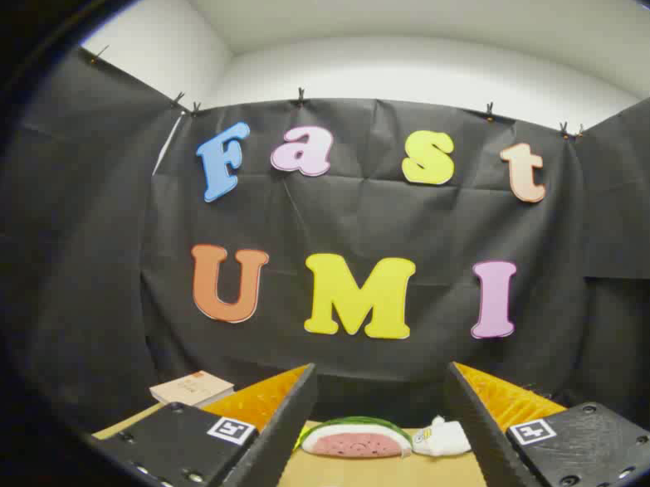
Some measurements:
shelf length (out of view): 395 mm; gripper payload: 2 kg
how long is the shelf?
395 mm
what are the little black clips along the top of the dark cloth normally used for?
they're normally used to clamp things like cloth or paper in place.
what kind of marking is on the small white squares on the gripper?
they have a black and white square tag pattern, like a printed code.
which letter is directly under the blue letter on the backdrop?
the orange u
Along the viewing direction, how far away is the watermelon-slice toy at pixel (357, 439)?
493 millimetres.
